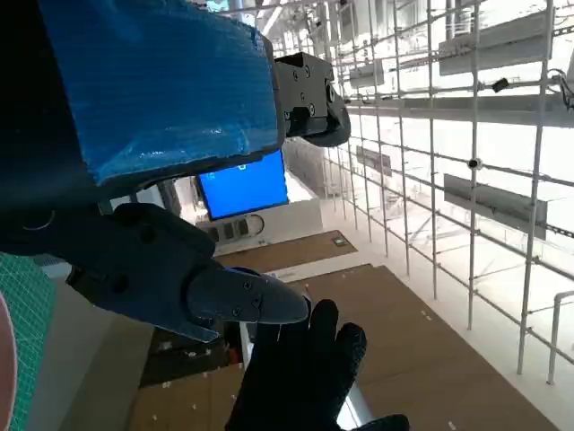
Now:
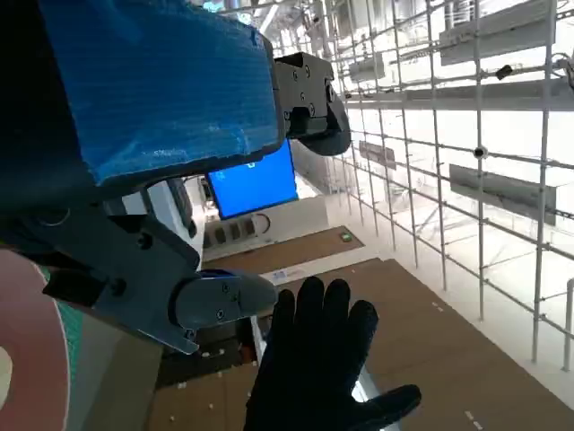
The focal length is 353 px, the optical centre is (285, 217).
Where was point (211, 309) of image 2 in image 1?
on the gripper
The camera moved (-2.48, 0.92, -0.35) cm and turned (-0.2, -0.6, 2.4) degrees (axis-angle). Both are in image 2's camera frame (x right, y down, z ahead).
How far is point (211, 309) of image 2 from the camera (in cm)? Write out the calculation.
In image 1: it moves with the camera, so can't triangulate
Depth by eye ≈ 9.4 cm
